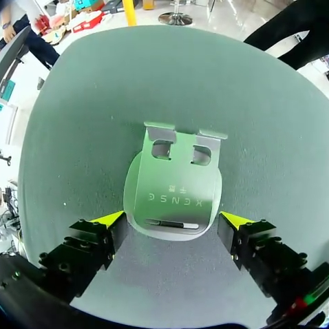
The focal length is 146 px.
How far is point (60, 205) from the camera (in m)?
0.113
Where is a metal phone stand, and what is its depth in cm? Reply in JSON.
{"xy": [173, 186], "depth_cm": 10.4}
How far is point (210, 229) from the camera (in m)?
0.121
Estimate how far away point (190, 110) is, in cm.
12.8
